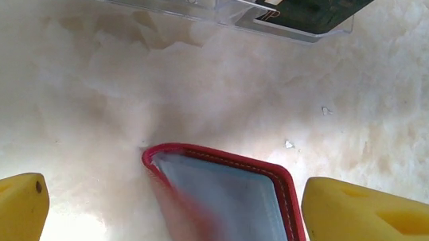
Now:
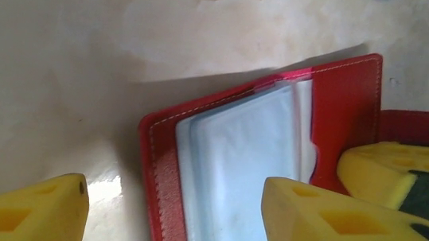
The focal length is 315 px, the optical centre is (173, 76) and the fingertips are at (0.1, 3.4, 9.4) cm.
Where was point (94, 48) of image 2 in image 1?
[68, 87]
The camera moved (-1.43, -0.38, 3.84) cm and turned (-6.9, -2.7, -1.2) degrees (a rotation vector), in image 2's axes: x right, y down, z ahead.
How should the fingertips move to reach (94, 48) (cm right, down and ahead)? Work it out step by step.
Same point in image 1: (68, 87)
Lens distortion: small
Corrected for the turn = (68, 87) rotated by (6.9, 2.7, 1.2) degrees = (84, 47)
Disparity in x = 84 - 94 = -10 px
Pixels from centre = 84 - 173 = -89 px
Depth = (focal length * move right - pixels from centre * move ahead) / disparity = (315 * (-1.43) - (-89) * 3.84) / (-10) = (-450.45 - (-341.76)) / (-10) = -108.69 / (-10) = 10.9 cm
Right of the camera = (x - centre x) * depth / focal length = (94 - 173) * 10.9 / 315 = -2.7 cm
Down from the camera = (y - centre y) * depth / focal length = (48 - 76) * 10.9 / 315 = -1.0 cm
Offset = (right, down, depth) - fingertips = (-2.7, -1.0, 10.9) - (0.1, 3.4, 9.4) = (-2.8, -4.4, 1.5) cm
Would the fingertips close on that exact spot? no
